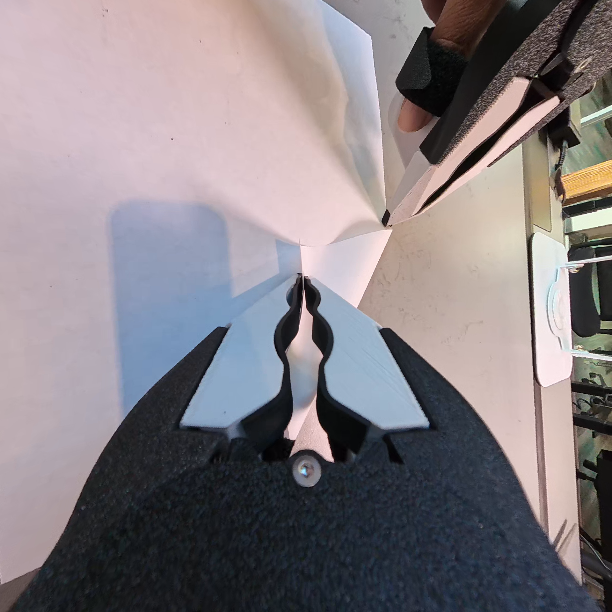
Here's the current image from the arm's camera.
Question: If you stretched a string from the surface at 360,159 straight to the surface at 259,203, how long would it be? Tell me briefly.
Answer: roughly 9.5 centimeters

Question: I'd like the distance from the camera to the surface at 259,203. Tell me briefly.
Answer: Roughly 14.4 centimeters.

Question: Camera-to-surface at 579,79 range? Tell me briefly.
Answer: The camera is 12.2 centimeters from the surface at 579,79.

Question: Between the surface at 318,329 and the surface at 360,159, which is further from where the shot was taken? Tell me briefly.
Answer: The surface at 360,159, it's more distant.

